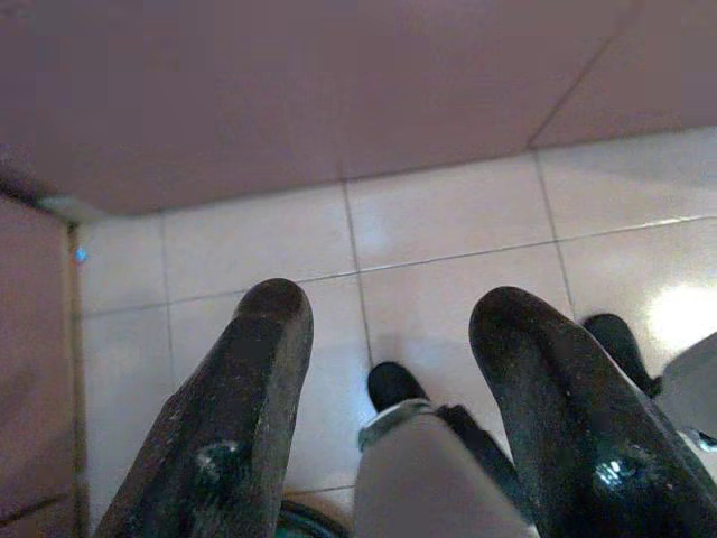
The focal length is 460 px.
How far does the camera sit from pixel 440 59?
396mm

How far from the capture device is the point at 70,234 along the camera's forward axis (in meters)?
0.66

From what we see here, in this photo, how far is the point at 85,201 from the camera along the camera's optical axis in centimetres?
58.4

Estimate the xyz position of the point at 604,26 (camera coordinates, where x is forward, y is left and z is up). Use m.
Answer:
(0.386, -0.211, 0.212)

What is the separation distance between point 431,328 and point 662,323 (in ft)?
1.05

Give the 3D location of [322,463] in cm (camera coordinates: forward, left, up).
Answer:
(61.2, 5.4, -26.4)

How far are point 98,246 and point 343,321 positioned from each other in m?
0.40

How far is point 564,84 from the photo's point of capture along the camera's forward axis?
0.47m

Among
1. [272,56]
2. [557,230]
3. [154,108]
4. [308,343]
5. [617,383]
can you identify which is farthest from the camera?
[557,230]

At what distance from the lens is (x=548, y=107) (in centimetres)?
52.2

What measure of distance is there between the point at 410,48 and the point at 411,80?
4.7 cm

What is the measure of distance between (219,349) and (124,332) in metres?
0.68

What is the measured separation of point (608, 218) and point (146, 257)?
68.9cm

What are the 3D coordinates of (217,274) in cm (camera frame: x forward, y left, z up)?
(66.7, 21.3, -0.6)

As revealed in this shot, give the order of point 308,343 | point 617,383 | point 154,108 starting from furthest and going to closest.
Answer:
1. point 154,108
2. point 308,343
3. point 617,383

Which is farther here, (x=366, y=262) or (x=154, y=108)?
(x=366, y=262)

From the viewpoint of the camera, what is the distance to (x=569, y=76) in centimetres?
46.0

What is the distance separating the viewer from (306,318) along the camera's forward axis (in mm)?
98

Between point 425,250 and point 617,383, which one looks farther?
point 425,250

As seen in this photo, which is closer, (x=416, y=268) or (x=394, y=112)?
(x=394, y=112)

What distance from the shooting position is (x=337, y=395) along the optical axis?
630 millimetres

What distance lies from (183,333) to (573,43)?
60.0 cm

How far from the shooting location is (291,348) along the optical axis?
8.1 cm
